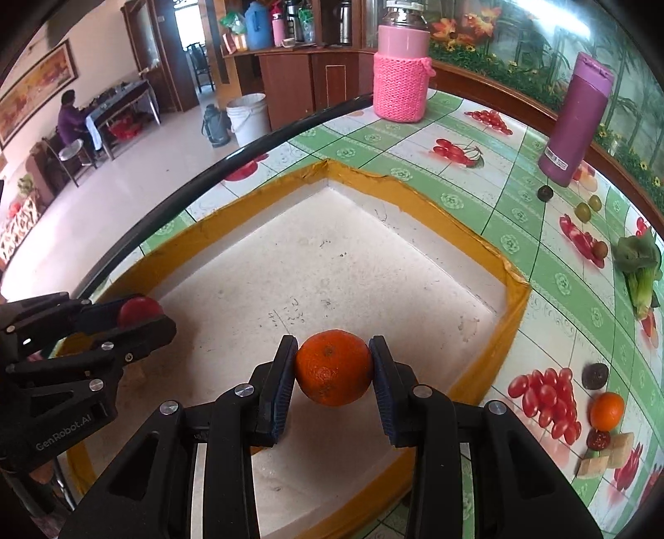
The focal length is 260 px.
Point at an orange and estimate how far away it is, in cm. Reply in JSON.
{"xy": [333, 367], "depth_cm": 9.6}
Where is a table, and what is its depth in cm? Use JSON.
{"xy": [519, 195], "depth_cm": 22.1}
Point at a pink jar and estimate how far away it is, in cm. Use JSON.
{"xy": [401, 71], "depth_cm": 23.2}
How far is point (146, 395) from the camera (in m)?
0.127
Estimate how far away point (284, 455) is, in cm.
11.3
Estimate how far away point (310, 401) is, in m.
0.130
